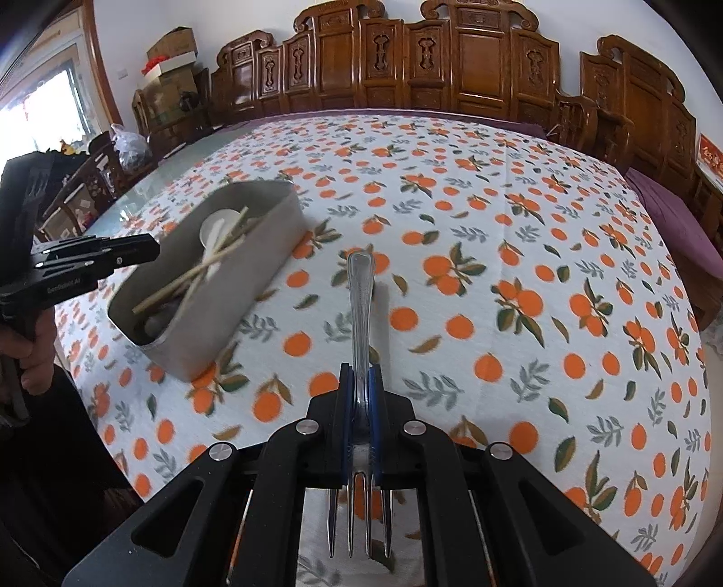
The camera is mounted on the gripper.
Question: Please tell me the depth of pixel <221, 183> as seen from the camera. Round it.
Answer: That's 43 centimetres.

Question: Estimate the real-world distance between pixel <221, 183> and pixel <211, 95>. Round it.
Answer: Straight line: 181 centimetres.

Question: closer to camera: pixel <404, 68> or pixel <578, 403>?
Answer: Pixel <578, 403>.

